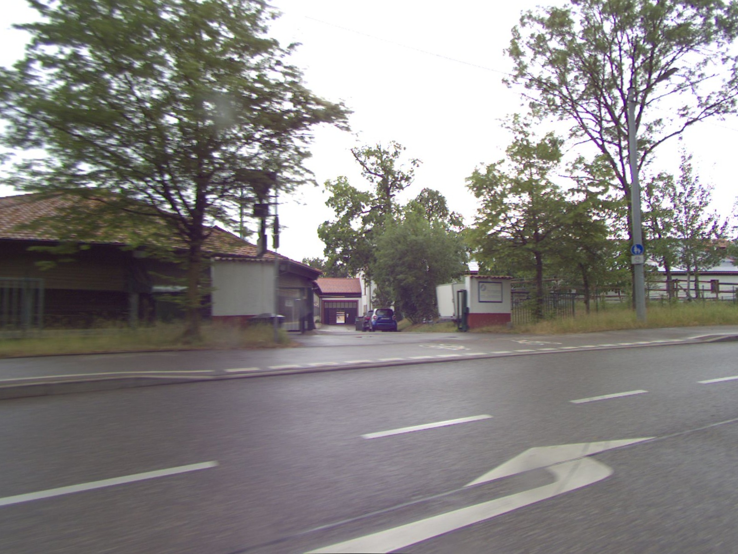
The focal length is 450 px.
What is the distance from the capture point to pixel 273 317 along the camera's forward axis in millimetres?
12414

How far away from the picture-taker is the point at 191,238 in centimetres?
993

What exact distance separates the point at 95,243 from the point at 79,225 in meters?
4.40

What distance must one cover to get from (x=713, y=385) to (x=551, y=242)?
32.2 ft

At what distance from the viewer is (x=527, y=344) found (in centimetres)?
1033

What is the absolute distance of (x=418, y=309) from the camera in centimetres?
2681

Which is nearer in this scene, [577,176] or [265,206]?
[265,206]

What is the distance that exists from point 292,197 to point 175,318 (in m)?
4.68

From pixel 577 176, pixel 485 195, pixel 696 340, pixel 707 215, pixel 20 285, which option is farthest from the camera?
pixel 707 215

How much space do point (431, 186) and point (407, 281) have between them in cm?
2849

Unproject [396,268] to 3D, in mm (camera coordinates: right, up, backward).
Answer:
(1685, 490, -27596)

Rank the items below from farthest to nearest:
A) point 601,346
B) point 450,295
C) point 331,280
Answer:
1. point 331,280
2. point 450,295
3. point 601,346

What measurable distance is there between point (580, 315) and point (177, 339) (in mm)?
14314

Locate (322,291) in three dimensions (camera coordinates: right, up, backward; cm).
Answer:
(-650, -195, -6267)

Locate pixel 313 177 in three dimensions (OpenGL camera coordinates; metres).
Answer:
(-1.57, 2.71, -12.86)

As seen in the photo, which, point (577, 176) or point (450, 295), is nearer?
point (577, 176)

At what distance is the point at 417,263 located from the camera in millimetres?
27025

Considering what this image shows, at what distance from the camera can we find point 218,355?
26.4ft

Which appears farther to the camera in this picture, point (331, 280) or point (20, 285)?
point (331, 280)

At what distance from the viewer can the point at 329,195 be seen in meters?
38.0

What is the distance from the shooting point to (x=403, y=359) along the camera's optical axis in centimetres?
821

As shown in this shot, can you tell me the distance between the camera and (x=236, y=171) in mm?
9544

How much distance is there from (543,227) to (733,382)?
40.0 feet
